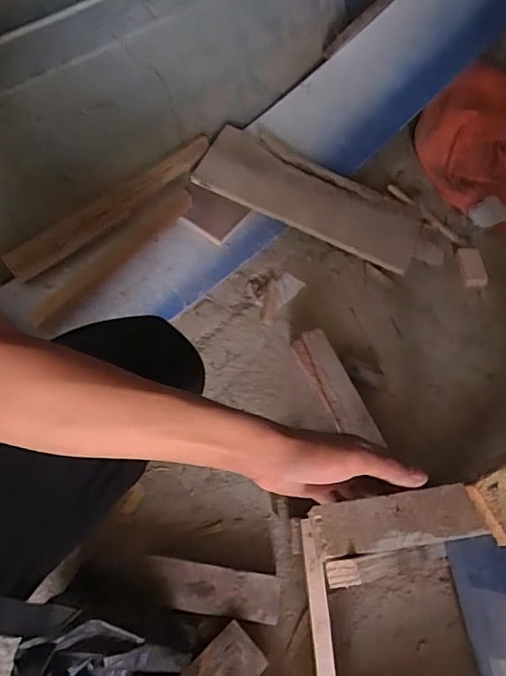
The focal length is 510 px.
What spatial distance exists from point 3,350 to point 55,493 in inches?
5.42

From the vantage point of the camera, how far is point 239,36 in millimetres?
954

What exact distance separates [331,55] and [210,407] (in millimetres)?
979

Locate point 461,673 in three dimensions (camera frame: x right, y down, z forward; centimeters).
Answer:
(25.4, 40.8, 62.2)

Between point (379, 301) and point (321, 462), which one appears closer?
point (321, 462)

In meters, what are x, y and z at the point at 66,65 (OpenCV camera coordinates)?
(-0.290, -0.423, 0.779)

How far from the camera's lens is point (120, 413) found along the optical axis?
1.254 feet

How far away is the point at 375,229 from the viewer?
909mm

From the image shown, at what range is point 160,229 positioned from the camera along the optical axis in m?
0.874

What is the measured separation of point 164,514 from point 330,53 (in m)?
0.991

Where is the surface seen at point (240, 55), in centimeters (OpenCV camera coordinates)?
(-2.4, -54.8, 97.0)

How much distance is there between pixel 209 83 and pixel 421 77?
0.500 meters

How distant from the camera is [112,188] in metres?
0.848

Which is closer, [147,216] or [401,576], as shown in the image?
[401,576]

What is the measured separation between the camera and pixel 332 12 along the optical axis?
1084 mm

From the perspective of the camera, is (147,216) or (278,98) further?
(278,98)

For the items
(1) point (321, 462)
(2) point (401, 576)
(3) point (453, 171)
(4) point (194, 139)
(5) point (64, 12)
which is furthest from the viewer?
(3) point (453, 171)

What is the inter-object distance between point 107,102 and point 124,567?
0.711 m

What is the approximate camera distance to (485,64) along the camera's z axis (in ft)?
3.650

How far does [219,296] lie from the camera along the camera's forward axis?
84.2 centimetres

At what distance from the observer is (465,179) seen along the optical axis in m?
1.031

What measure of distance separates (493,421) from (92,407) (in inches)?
25.70

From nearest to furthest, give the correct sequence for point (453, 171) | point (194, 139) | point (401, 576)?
1. point (401, 576)
2. point (194, 139)
3. point (453, 171)
